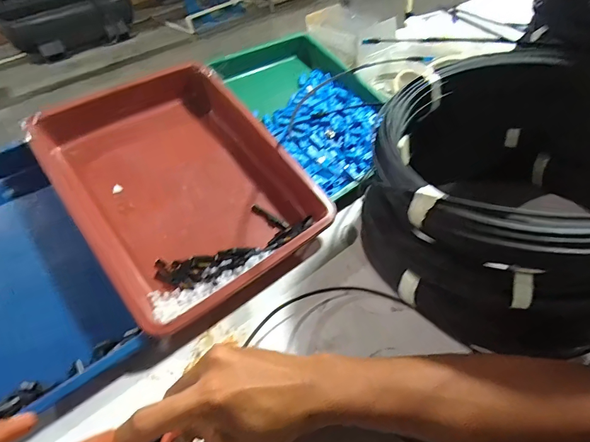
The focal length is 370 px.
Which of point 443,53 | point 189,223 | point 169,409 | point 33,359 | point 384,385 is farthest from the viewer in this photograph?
point 443,53

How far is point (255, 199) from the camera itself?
1.706 ft

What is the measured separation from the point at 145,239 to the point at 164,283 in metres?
0.067

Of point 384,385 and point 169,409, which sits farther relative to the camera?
point 384,385

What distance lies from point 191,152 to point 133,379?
1.001 feet

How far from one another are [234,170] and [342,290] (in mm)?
234

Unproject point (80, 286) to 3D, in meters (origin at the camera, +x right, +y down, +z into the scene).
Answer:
(-0.258, 0.079, 0.448)

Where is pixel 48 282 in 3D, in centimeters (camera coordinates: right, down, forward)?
(-29.0, 7.2, 43.7)

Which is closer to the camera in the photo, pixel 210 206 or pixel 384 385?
pixel 384 385

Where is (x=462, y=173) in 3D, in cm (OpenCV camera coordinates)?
(24.9, -7.0, 54.9)

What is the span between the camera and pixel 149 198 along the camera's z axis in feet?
1.652

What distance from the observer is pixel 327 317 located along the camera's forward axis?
0.411 meters

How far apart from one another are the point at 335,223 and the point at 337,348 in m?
0.185

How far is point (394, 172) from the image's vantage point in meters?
0.330

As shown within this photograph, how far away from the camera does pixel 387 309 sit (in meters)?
0.411

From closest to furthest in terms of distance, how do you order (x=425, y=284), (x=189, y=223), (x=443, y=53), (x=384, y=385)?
(x=384, y=385), (x=425, y=284), (x=189, y=223), (x=443, y=53)

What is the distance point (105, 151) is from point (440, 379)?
49.4 cm

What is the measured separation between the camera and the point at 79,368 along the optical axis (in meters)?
0.391

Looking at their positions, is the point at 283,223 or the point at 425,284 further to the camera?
the point at 283,223

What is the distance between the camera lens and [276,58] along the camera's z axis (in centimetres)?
69.9

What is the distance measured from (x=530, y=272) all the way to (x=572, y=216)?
0.051 metres

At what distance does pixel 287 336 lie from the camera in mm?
399

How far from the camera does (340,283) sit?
44.1 cm
